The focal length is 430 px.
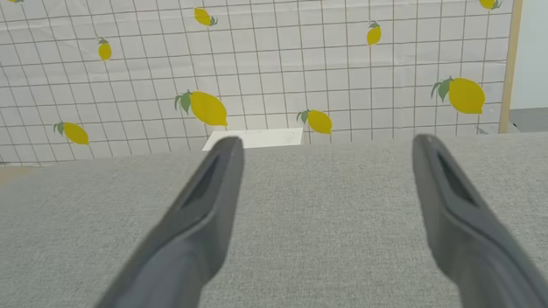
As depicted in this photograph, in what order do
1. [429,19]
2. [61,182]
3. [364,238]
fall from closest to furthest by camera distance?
[364,238], [61,182], [429,19]

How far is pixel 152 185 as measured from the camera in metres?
0.435

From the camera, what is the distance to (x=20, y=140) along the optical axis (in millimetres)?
1116

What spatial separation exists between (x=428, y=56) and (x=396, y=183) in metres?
0.599

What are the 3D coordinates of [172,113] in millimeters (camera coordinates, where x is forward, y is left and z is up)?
(1024, 238, 99)

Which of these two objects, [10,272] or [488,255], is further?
[10,272]

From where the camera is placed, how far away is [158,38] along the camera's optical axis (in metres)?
0.931

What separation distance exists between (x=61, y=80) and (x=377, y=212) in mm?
907

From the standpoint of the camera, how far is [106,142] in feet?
3.570

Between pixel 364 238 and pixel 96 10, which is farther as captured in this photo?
pixel 96 10

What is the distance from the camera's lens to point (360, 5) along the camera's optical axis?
84.7cm

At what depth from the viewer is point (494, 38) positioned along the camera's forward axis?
84.6 cm

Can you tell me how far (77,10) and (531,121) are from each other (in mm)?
1159

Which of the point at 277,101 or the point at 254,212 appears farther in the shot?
the point at 277,101

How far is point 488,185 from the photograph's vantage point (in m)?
0.355

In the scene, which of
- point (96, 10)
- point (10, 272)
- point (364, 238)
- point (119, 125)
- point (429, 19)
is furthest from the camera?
point (119, 125)

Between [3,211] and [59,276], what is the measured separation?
152 mm

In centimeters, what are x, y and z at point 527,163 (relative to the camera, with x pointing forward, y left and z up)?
(38.4, -23.8, -0.9)

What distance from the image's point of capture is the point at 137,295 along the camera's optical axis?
69 millimetres

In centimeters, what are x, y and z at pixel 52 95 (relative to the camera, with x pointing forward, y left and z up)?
(103.7, 52.3, 14.0)

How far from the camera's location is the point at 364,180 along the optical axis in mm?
388

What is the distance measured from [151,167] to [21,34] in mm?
709

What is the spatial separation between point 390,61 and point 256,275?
0.710m
